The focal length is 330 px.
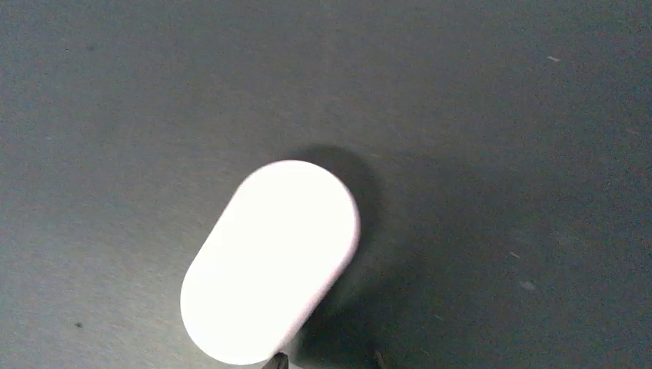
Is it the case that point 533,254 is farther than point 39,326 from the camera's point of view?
No

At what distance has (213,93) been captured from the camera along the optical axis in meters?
0.13

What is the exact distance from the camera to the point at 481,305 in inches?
4.17

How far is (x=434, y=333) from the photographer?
0.11 m

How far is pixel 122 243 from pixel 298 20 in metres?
0.11

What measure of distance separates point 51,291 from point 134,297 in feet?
0.12

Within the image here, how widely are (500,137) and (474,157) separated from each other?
0.01 m

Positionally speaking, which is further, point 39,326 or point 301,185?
point 39,326

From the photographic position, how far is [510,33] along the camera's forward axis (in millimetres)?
110

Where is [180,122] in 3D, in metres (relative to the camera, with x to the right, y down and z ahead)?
(-0.055, -0.024, 0.128)

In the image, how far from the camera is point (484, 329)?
4.14 inches

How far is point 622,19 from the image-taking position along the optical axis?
0.10 m

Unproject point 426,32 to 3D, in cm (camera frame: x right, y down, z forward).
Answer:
(3.6, -5.3, 11.5)

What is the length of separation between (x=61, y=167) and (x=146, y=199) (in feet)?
0.14

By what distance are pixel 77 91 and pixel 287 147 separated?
3.73 inches

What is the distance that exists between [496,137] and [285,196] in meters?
0.07

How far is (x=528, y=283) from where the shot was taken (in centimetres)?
10.4

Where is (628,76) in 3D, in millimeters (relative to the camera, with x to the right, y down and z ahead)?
(96, -34, 104)

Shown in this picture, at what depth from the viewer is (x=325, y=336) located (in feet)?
0.37

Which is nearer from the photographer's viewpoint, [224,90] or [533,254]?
[533,254]

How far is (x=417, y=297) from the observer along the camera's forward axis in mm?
109
